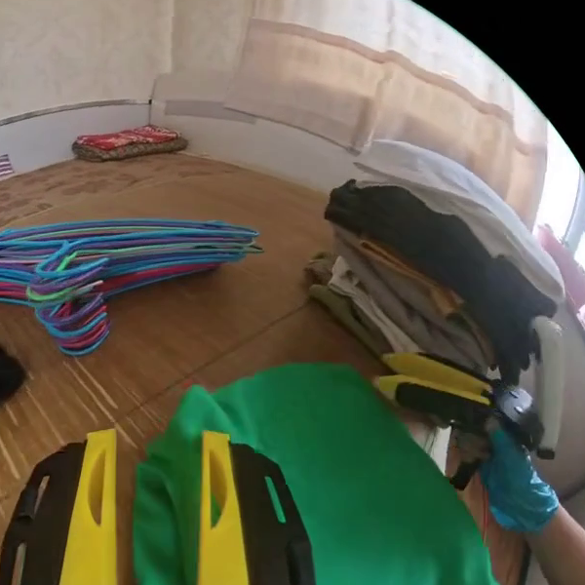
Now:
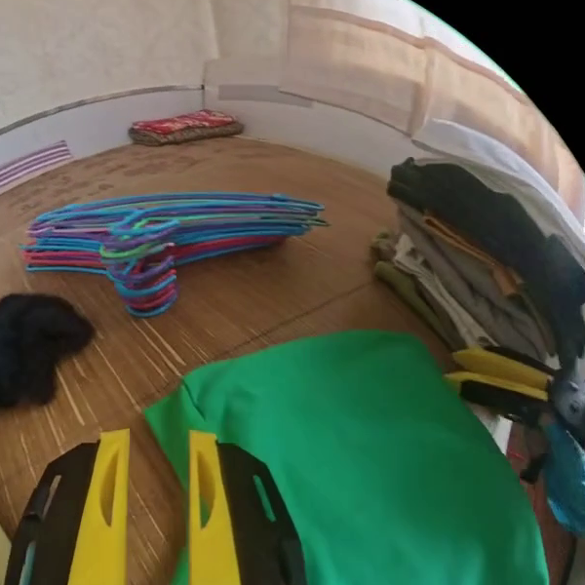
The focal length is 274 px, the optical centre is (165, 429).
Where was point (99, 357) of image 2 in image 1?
[31, 402]
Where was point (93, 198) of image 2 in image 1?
[29, 219]
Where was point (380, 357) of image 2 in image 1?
[315, 387]
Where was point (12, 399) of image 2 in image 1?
out of view
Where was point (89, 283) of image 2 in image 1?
[20, 316]
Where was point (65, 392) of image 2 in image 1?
out of view
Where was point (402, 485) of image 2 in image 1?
[340, 516]
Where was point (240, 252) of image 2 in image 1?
[174, 280]
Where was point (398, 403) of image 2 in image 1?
[333, 434]
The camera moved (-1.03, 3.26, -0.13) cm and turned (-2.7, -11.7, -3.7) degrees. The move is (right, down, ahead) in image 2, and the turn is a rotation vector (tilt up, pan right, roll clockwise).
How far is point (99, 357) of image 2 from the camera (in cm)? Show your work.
In image 1: (31, 402)
Lens distortion: too large to triangulate
Depth by eye ≈ 31.5 cm
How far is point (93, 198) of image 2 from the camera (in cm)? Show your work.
In image 1: (29, 219)
Lens distortion: too large to triangulate
Depth by eye ≈ 63.5 cm
